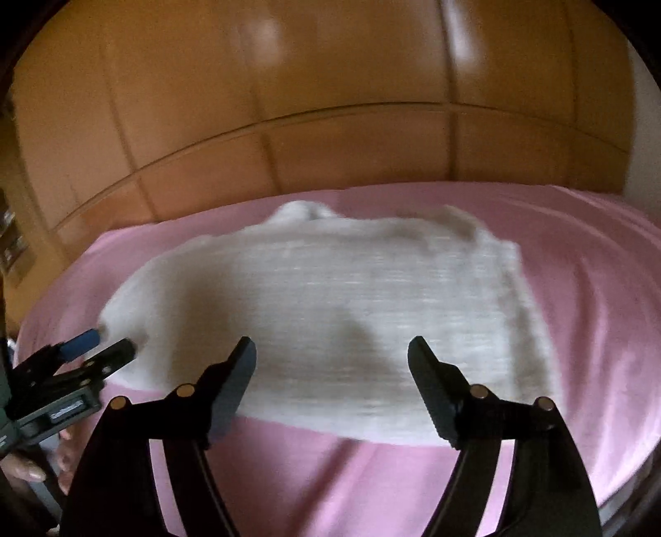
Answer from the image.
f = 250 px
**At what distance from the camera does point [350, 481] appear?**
I'd estimate 14.8 centimeters.

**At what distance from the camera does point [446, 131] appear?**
Estimated at 46.7 centimeters.

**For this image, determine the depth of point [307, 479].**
Somewhere near 15.5 centimeters.

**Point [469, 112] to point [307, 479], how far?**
67.4 centimeters

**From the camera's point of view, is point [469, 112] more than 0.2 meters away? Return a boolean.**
True

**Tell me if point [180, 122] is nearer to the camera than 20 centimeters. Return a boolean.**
False

